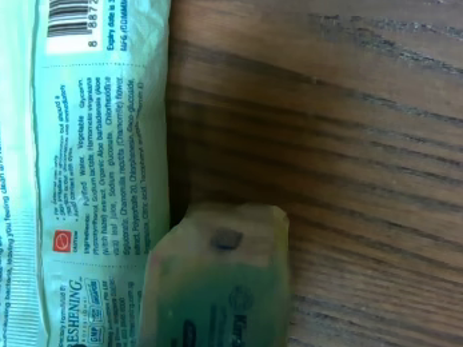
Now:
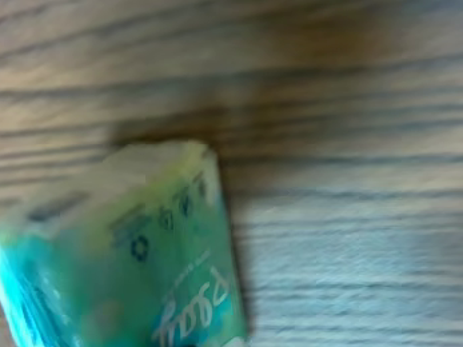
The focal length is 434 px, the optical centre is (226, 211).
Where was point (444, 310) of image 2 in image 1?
out of view
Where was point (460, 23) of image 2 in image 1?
out of view
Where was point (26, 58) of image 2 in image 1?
out of view
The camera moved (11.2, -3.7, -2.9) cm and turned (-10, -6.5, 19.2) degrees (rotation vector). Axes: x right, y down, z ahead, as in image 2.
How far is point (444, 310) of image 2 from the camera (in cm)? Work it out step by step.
Match in image 1: out of view, so can't triangulate
Estimated depth: about 12.4 cm
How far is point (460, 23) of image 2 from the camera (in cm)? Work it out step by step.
Match in image 1: out of view, so can't triangulate
Estimated depth: about 9.2 cm
